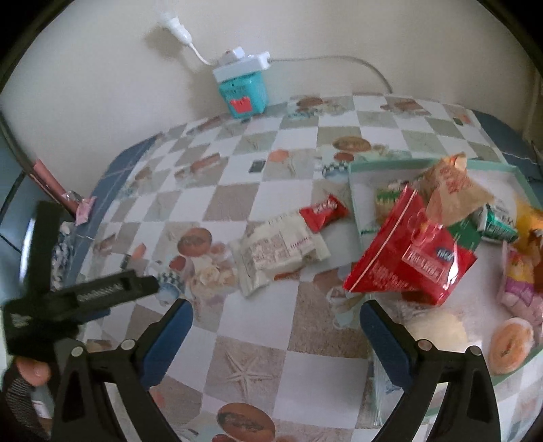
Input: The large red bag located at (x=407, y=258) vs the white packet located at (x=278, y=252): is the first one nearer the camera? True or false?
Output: True.
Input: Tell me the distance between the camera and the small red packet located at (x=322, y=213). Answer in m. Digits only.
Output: 0.192
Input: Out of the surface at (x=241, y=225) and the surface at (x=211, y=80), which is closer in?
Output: surface at (x=241, y=225)
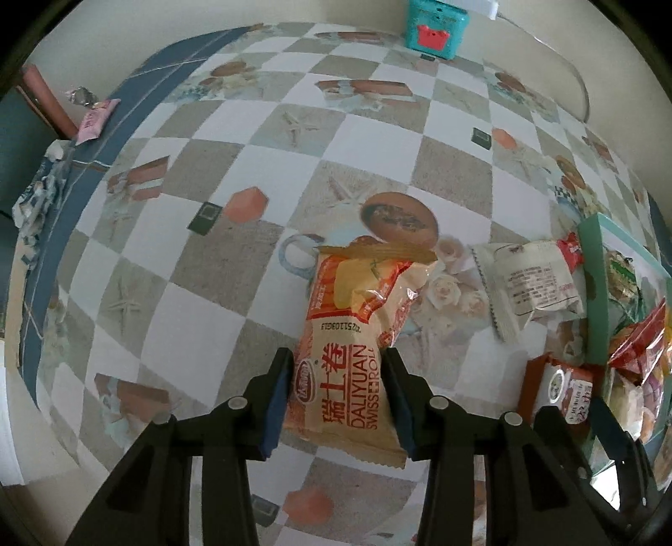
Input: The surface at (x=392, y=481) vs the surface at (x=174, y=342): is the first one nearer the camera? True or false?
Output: True.
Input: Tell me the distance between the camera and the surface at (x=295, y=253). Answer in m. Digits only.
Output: 0.156
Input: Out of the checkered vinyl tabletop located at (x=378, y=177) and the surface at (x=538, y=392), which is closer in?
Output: surface at (x=538, y=392)
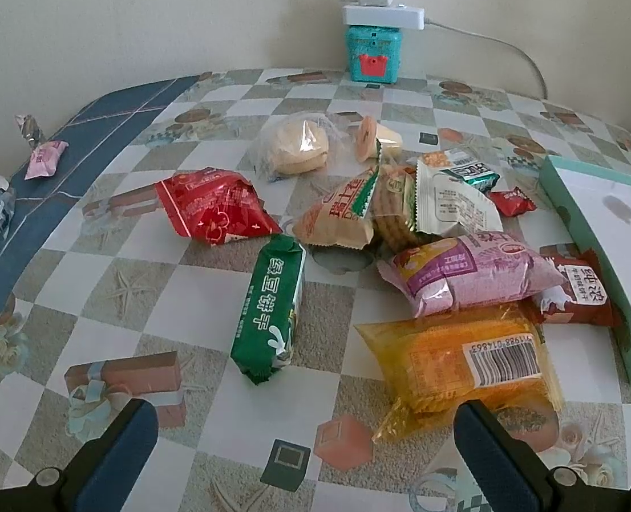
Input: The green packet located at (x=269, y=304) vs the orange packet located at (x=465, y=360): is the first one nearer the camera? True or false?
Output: False.
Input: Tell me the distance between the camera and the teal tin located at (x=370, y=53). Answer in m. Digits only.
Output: 0.449
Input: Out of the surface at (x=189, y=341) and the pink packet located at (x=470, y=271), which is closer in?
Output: pink packet located at (x=470, y=271)
